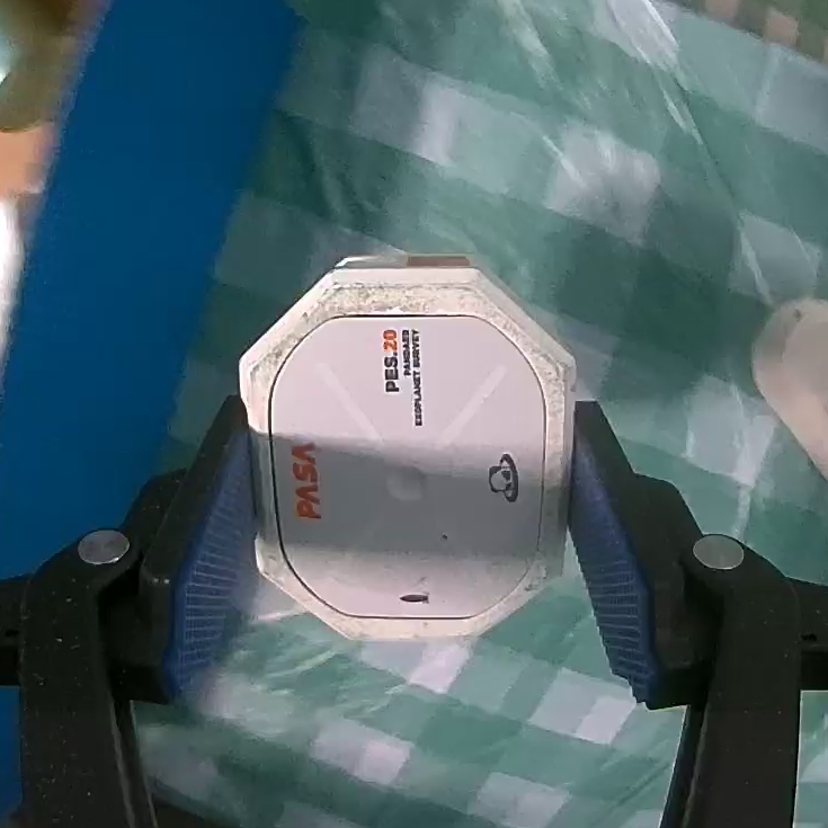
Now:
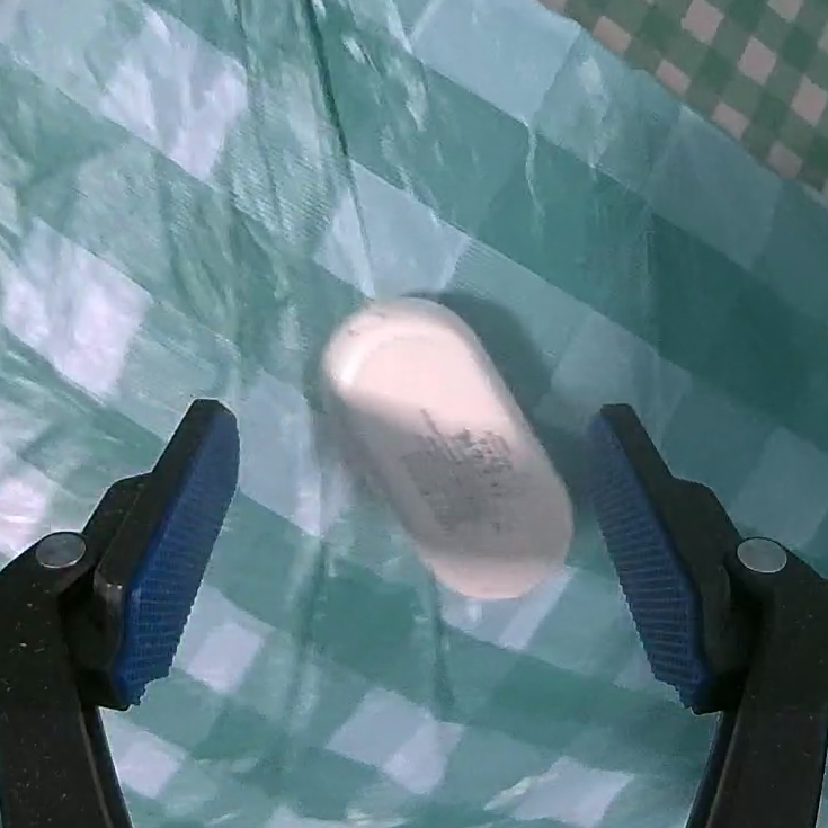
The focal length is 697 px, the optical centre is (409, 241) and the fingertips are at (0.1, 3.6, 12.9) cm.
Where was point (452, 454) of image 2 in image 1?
out of view
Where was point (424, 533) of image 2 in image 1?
out of view
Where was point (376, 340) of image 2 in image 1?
[798, 331]
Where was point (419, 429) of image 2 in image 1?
out of view
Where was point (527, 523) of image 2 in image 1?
out of view
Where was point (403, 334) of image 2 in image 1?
[814, 322]
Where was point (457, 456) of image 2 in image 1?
out of view
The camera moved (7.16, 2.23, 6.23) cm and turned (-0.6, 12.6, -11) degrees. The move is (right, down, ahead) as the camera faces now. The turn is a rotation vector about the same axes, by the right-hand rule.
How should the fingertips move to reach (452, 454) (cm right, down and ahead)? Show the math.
Same point in image 1: out of view, so can't triangulate
Depth: about 13.5 cm
Right of the camera: about 0.9 cm
Down from the camera: about 4.3 cm
From the fingertips = (right, down, depth) - fingertips = (0.9, 4.3, 13.5) - (0.1, 3.6, 12.9) = (0.8, 0.7, 0.6) cm
Would closing now pinch that exact spot? yes
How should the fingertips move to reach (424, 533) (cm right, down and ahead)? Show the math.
Same point in image 1: out of view, so can't triangulate
Depth: about 13.6 cm
Right of the camera: about 0.3 cm
Down from the camera: about 6.1 cm
From the fingertips = (right, down, depth) - fingertips = (0.3, 6.1, 13.6) - (0.1, 3.6, 12.9) = (0.2, 2.5, 0.7) cm
Would closing now pinch that exact spot? no
